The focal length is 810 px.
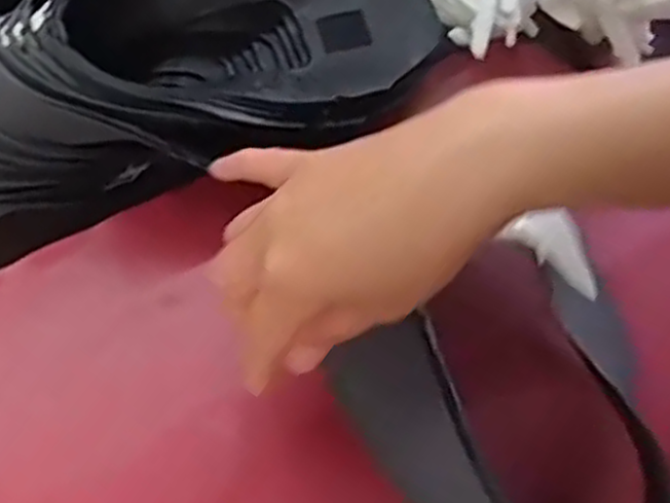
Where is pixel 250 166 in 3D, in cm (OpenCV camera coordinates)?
(-3.8, -3.8, 35.1)

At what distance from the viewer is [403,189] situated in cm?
27.3

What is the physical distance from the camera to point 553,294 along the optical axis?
14.97 inches

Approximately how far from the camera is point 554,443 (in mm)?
375

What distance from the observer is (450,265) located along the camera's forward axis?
0.291m

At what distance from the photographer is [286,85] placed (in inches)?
17.52

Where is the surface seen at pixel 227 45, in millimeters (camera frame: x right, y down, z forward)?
(-68, -130, 501)

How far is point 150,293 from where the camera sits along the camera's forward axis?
0.418 m

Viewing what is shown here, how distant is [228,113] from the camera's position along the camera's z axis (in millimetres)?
410

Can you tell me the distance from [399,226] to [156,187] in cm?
23.2

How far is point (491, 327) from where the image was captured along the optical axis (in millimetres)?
375

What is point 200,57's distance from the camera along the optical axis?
49.9cm

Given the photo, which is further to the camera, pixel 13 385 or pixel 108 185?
pixel 108 185

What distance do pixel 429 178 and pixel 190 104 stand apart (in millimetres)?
175

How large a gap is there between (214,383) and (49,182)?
150 mm

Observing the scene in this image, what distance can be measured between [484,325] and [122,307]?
0.596ft

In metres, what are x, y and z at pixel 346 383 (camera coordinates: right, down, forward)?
(0.004, 0.054, 0.344)

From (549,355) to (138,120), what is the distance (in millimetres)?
229

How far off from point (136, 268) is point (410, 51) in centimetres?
20.7
